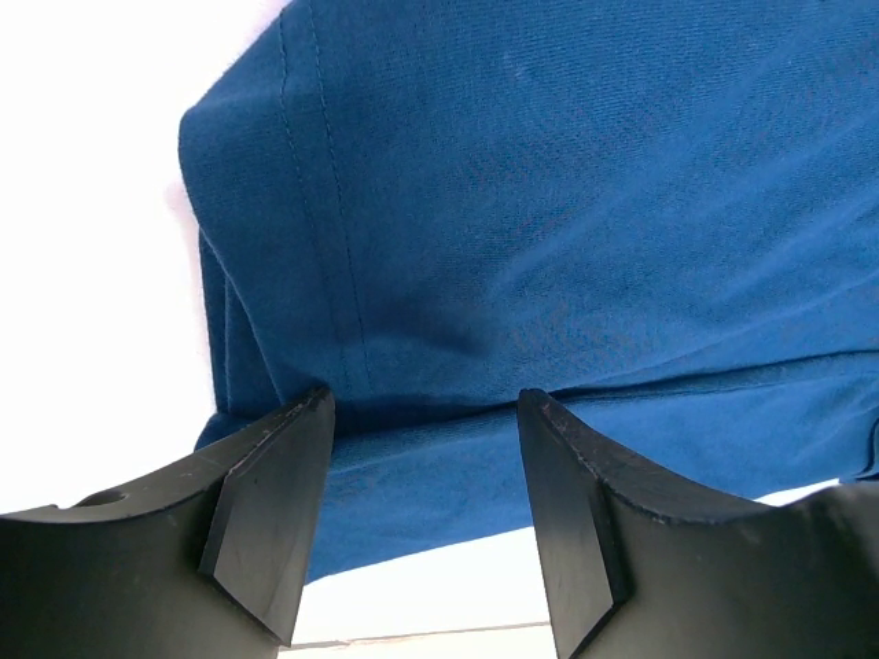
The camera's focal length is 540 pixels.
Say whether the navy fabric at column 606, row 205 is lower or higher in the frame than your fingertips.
higher
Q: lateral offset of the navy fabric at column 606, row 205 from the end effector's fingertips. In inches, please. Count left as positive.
-1.9
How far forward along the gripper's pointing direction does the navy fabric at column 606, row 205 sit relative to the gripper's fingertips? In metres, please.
0.029
